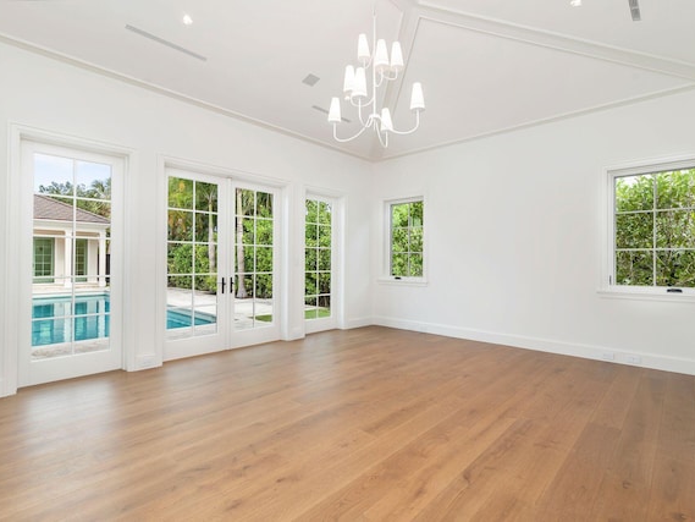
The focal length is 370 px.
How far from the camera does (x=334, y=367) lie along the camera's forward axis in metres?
4.17

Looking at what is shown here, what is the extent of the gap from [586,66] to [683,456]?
12.2ft

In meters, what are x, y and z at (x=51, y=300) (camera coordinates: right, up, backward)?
(-2.90, -0.39, -3.75)

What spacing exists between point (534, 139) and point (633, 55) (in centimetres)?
145

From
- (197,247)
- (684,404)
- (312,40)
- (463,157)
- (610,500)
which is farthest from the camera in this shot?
(463,157)

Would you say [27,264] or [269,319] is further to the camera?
[269,319]

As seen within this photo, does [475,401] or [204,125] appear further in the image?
[204,125]

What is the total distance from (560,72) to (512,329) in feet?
10.6

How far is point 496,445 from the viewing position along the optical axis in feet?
7.92

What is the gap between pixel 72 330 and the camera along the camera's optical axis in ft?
12.6

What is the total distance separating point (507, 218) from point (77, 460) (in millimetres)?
5204

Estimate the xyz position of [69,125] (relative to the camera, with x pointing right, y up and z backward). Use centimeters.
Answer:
(-269, 131, -369)

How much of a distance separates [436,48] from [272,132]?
2.47 metres

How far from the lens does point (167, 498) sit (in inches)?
74.7

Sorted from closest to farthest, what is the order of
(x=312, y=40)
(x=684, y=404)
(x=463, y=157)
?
(x=684, y=404) → (x=312, y=40) → (x=463, y=157)

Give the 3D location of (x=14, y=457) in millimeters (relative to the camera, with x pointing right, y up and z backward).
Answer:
(-1999, -1181, -2297)

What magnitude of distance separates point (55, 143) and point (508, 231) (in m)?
5.39

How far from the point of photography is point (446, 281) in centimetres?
589

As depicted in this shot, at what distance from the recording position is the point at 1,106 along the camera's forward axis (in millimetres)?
3340

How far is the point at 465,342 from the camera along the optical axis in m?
5.36

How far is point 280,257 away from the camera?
5617 millimetres

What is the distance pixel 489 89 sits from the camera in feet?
15.0

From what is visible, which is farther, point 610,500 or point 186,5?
point 186,5
